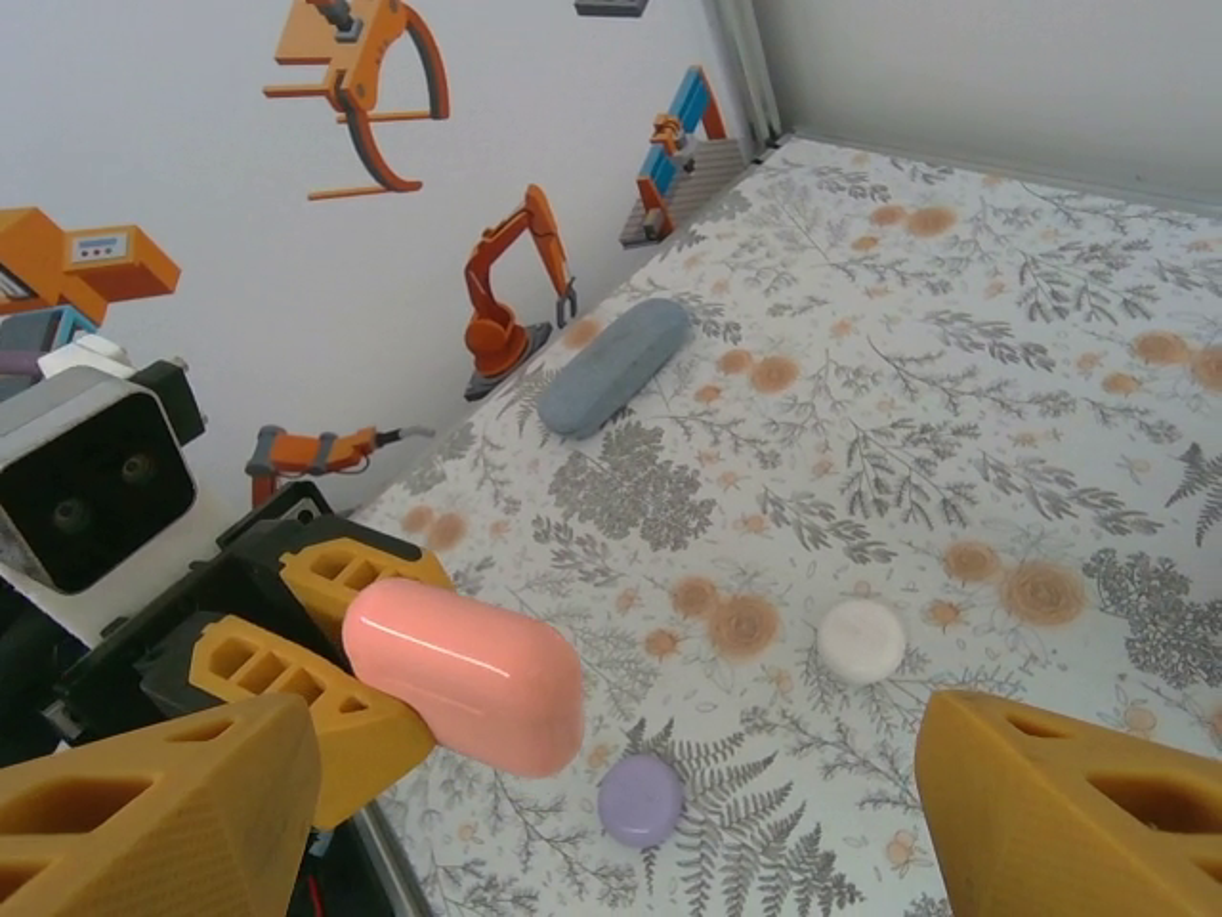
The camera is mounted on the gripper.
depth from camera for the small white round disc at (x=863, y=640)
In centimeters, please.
Around 42.8 centimeters.
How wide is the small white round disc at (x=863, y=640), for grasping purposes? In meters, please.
Around 0.048 meters.
